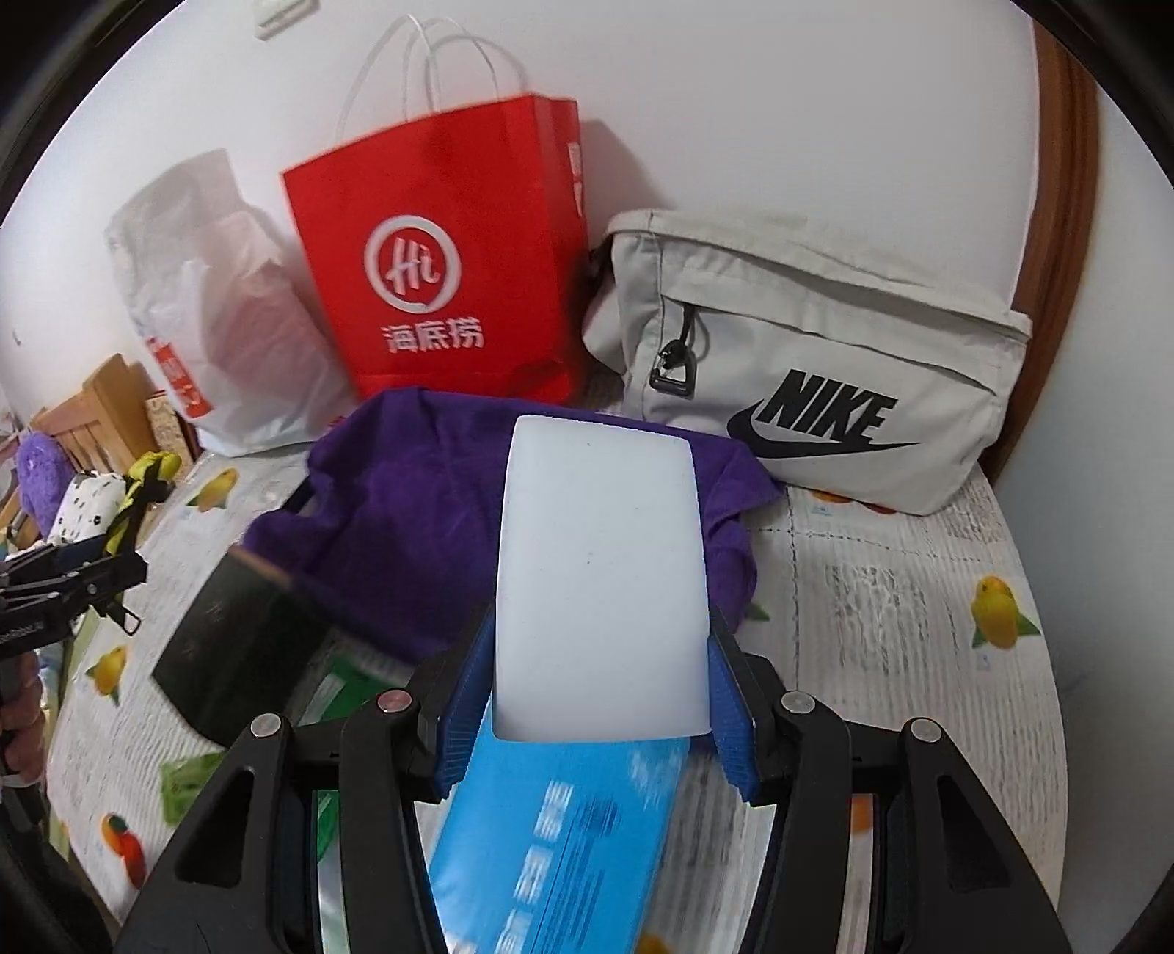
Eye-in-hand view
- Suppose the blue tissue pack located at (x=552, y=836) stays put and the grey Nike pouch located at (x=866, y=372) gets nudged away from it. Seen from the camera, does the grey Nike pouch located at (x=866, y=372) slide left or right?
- right
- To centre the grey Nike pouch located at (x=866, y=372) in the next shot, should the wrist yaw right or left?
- right
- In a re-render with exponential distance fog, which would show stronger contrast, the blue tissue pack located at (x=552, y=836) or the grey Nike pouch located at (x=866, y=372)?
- the blue tissue pack
